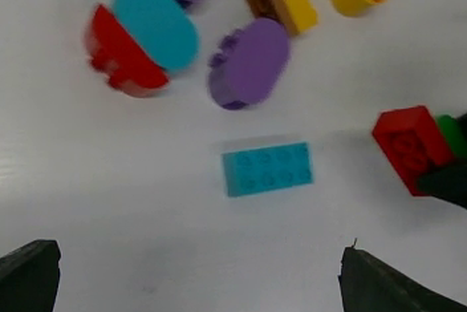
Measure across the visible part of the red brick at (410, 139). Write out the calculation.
Real size ~ 4.7 cm
Edge pixels: (391, 110), (432, 170)
Apparent size = sqrt((432 - 391)**2 + (170 - 110)**2) = 73 px
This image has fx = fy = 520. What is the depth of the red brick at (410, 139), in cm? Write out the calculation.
Depth = focal length * real size / apparent size = 520 * 4.7 / 73 = 33.5 cm
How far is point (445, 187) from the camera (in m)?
0.324
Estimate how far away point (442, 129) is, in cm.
34.1
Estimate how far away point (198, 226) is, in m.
0.368
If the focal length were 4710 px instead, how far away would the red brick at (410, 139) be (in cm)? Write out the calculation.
Depth = focal length * real size / apparent size = 4710 * 4.7 / 73 = 303.2 cm
